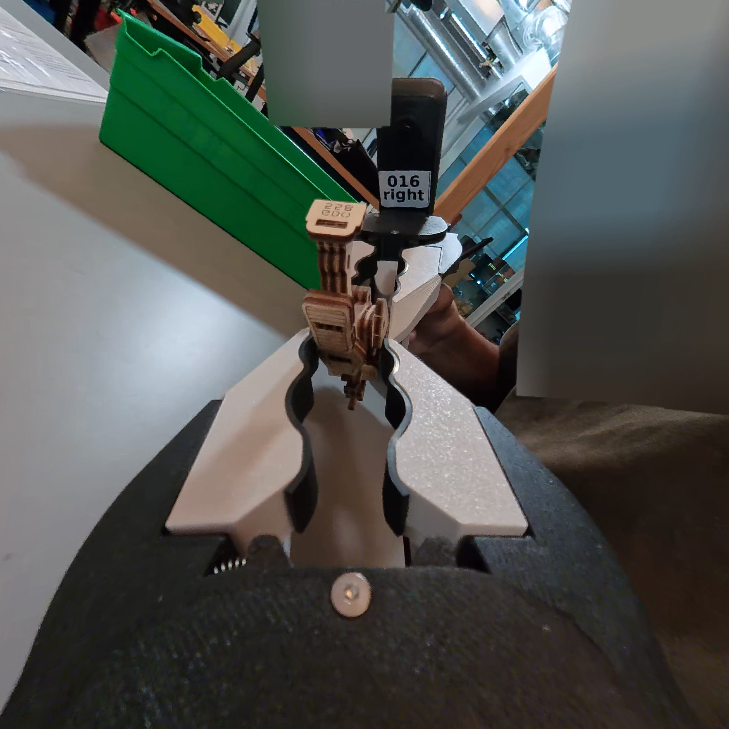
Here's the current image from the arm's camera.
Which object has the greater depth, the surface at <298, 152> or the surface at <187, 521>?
The farther one is the surface at <298, 152>.
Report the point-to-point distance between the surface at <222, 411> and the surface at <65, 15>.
~3337 mm
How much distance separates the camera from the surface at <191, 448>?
Close to 78 mm.
